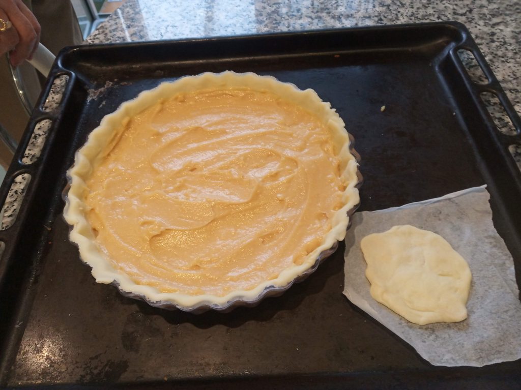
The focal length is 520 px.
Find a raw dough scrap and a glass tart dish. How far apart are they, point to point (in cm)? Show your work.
Raw dough scrap: pixel (416, 275), depth ≈ 43.9 cm
Glass tart dish: pixel (211, 192), depth ≈ 47.8 cm
Difference in the image plane ≈ 19.2 cm
Depth difference = 47.8 - 43.9 = 3.9 cm
Total distance = √(difference in the image plane² + depth difference²) = √(19.2² + 3.9²) = 19.6 cm
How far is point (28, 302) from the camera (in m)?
0.452
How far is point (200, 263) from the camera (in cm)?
43.5
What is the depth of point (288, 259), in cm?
43.5
